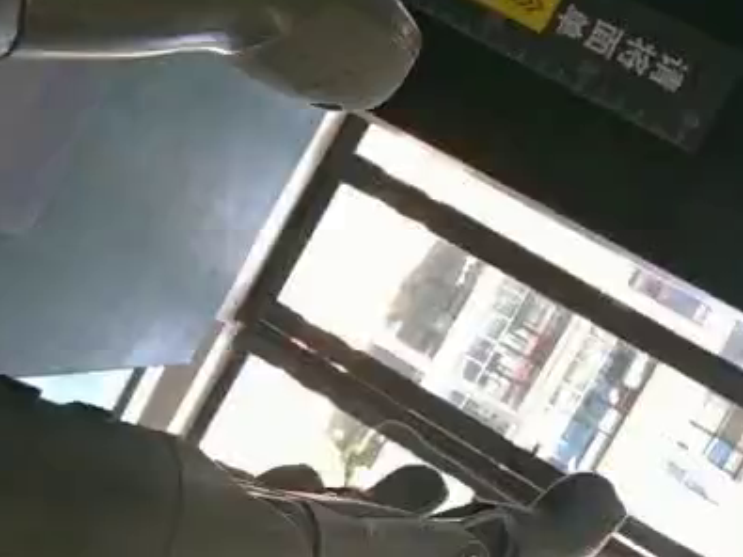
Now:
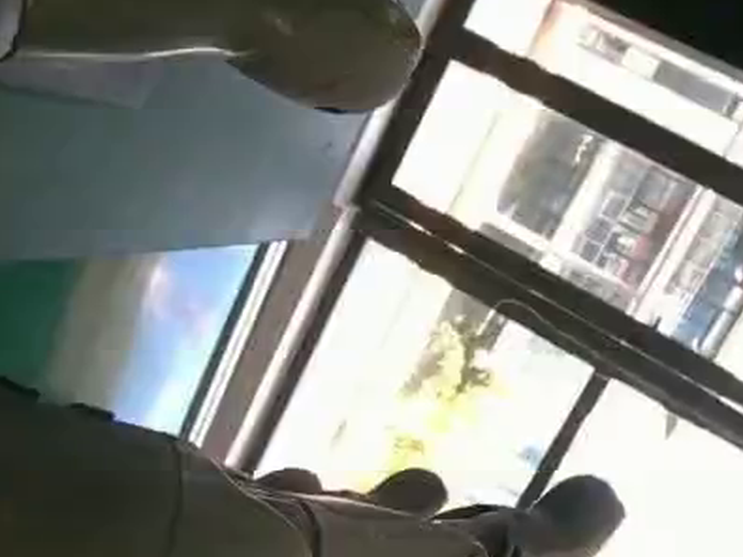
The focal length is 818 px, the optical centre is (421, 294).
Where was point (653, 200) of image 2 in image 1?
[533, 322]
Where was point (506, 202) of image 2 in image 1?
[392, 320]
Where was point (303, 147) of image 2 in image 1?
[193, 270]
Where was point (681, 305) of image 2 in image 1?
[559, 426]
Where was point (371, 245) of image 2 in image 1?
[253, 361]
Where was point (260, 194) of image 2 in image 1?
[147, 315]
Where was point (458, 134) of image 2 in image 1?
[347, 254]
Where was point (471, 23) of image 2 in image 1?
[361, 152]
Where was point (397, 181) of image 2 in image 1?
[282, 299]
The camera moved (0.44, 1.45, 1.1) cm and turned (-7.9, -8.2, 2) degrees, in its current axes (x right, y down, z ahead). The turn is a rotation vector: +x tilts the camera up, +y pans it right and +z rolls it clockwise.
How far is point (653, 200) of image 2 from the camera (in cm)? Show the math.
In image 1: (533, 322)
Lens distortion: small
With the camera's turn undone = (533, 322) rotated by (7.9, 8.2, -2) degrees = (656, 202)
Shift in x = 656 - 653 = 3 px, too small to triangulate
Estimated depth ~ 244.3 cm
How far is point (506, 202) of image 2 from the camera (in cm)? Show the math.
In image 1: (392, 320)
Lens distortion: small
With the camera's turn undone = (392, 320) rotated by (7.9, 8.2, -2) degrees = (509, 205)
Shift in x = 509 - 506 = 3 px, too small to triangulate
Estimated depth ~ 255.2 cm
